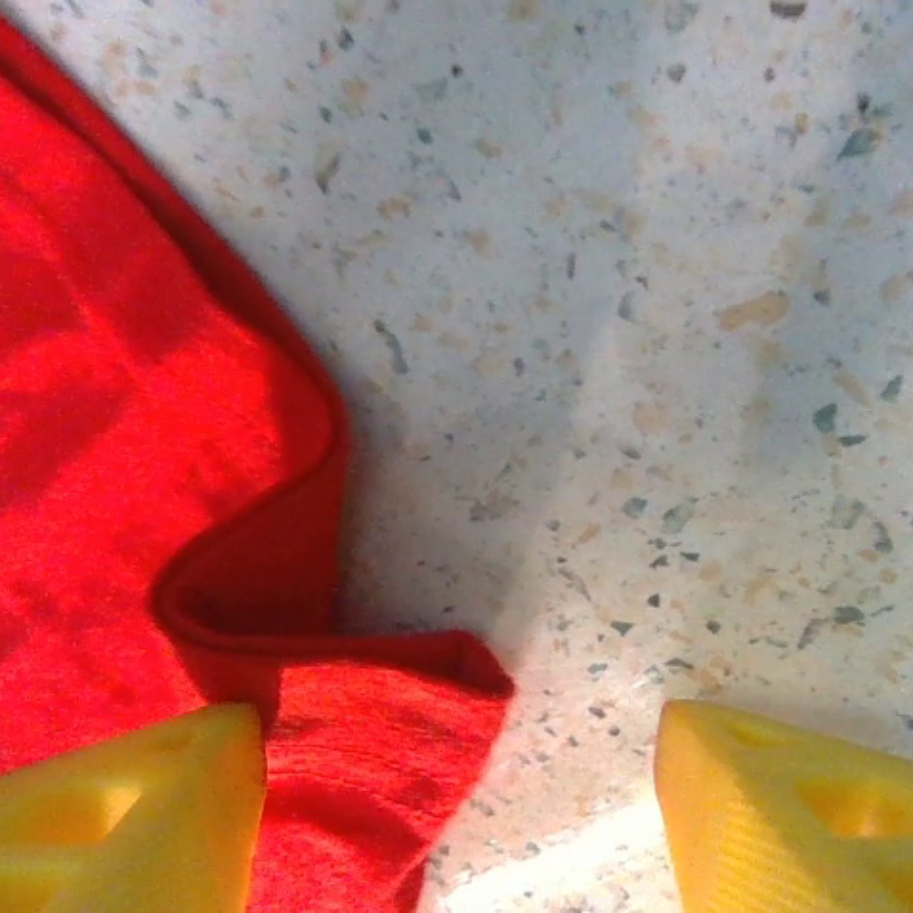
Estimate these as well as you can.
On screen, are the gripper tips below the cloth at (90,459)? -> Yes
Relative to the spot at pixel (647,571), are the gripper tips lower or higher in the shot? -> Lower
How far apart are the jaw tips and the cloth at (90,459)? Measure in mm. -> Roughly 73 mm
